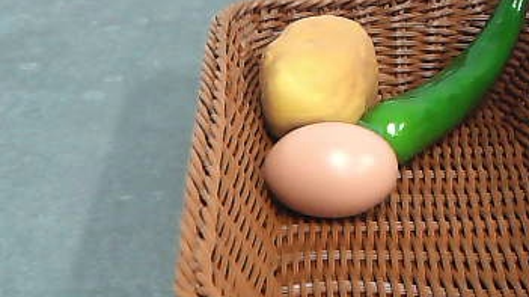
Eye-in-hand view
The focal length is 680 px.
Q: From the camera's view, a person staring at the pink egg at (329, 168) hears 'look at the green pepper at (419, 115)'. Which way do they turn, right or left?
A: Right
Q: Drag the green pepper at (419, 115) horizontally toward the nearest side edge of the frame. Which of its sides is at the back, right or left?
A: Left
